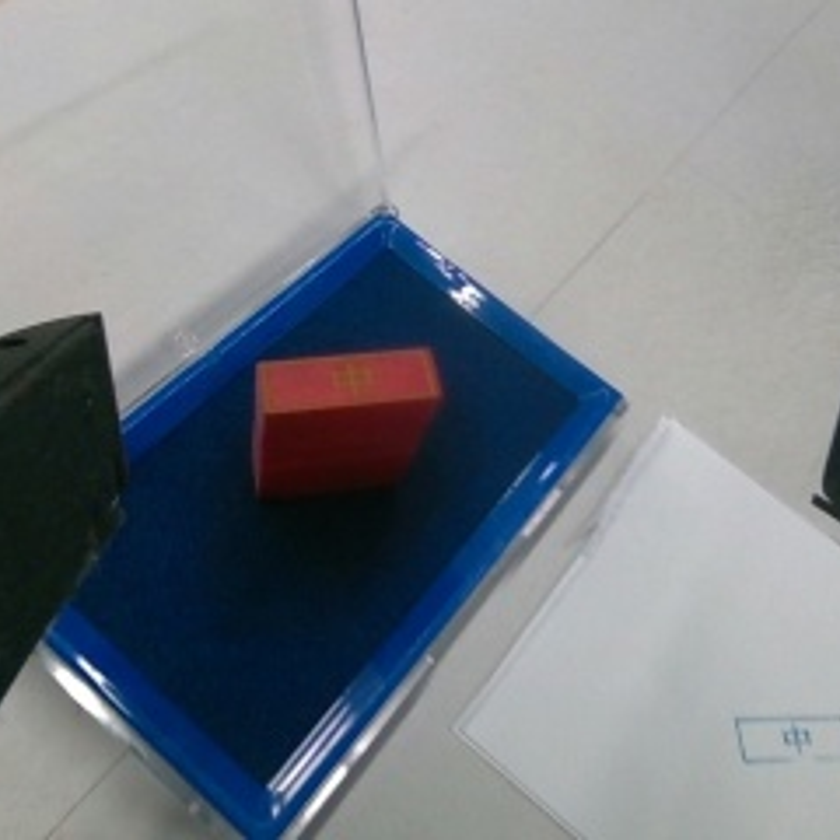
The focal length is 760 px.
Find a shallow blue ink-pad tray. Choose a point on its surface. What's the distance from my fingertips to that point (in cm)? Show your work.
Where the fingertips would meet: at (457, 387), depth: about 10.8 cm
Shallow blue ink-pad tray: at (250, 624), depth: about 15.4 cm
Forward = object depth - fingertip depth = 15.4 - 10.8 = 4.6 cm
Right of the fingertips: about -4.0 cm
Down from the fingertips: about 4.6 cm
Straight-line distance = sqrt(forward^2 + right^2 + down^2) = sqrt(4.6^2 + (-4.0)^2 + 4.6^2) = 7.6 cm
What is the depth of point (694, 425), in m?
0.218
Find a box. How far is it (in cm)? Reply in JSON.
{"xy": [22, 162], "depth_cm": 21.0}
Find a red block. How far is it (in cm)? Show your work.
Pixel: (344, 407)
Opposite edges: (254, 431), (432, 415)
Span in the image = sqrt((432 - 254)^2 + (431 - 415)^2) = 179 px
Real span: about 3.3 cm
Distance from the camera = focal length * real span / span in the image = 760 * 3.3 / 179 = 14.0 cm
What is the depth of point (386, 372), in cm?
13.8
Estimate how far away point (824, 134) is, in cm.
29.7
